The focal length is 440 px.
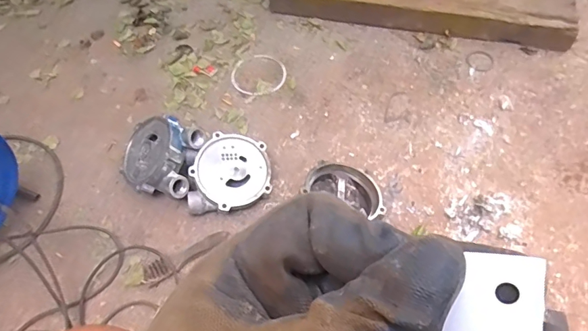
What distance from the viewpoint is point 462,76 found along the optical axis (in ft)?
3.791

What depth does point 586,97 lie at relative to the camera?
1132 millimetres

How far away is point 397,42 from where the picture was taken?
1.237 meters

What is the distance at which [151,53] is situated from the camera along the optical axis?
121.9cm

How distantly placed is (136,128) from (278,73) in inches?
15.56

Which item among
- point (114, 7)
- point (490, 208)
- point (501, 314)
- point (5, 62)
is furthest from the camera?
point (114, 7)

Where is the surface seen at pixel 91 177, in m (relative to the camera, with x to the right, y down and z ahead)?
(-0.472, 0.029, 1.020)

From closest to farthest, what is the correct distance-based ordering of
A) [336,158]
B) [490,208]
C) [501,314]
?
1. [501,314]
2. [490,208]
3. [336,158]

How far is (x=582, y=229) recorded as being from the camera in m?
0.926

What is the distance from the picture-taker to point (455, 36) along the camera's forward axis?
48.07 inches

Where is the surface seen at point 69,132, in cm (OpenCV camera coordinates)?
(-56.1, -8.2, 109.5)

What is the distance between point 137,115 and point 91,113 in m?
0.121

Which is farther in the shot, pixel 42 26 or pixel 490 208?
pixel 42 26

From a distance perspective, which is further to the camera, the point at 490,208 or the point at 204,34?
the point at 204,34

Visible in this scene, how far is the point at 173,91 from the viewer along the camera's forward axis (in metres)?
1.145

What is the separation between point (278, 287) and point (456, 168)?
0.940 m

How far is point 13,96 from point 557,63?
1.453 meters

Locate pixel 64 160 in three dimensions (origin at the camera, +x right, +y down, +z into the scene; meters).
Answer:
(-0.547, -0.012, 1.042)

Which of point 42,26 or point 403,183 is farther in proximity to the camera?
point 42,26

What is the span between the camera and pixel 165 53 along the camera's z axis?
47.67 inches

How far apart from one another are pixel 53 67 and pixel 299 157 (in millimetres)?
731

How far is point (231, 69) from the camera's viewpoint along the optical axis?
3.888ft

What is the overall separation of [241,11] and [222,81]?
274mm
